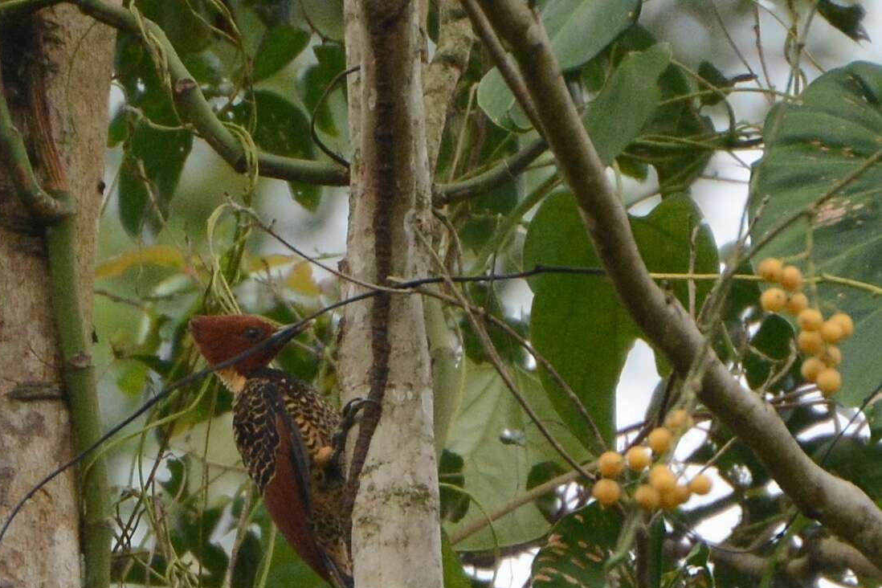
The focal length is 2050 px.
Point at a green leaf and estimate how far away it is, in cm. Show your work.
Location: (595, 305)
Endpoints: (553, 405), (672, 196)
Size in the image = √((672 − 553)² + (405 − 196)²) = 241 px
True size ≈ 21.3 cm
Depth = focal length × true size / size in the image = 2050 × 21.3 / 241 = 181.2 cm
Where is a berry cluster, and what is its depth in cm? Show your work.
Location: (808, 324)
Endpoints: (769, 259), (841, 384)
Size in the image = √((841 − 769)² + (384 − 259)²) = 144 px
True size ≈ 8.5 cm
Depth = focal length × true size / size in the image = 2050 × 8.5 / 144 = 121.0 cm
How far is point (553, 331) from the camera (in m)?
1.821
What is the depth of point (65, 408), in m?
1.707
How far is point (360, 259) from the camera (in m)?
1.609
